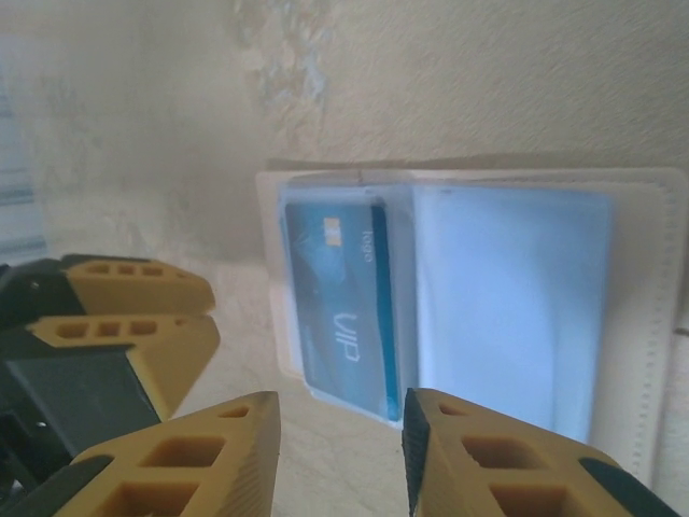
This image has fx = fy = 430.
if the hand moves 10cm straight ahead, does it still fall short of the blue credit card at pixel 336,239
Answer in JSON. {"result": false}
